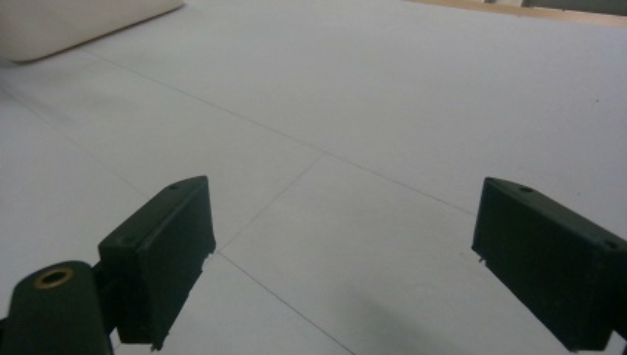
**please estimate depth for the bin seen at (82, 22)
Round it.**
36 centimetres

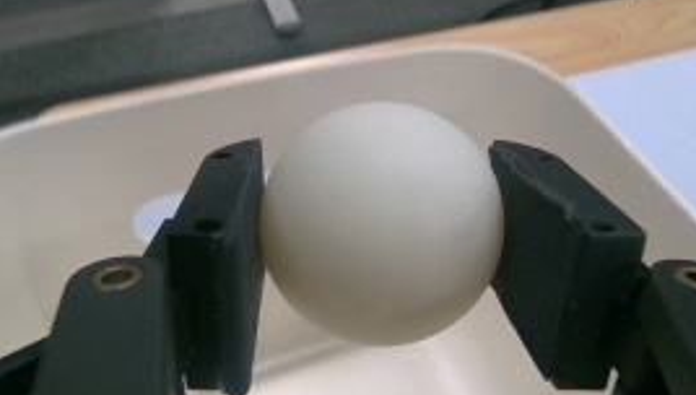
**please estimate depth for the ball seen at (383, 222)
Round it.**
9 centimetres

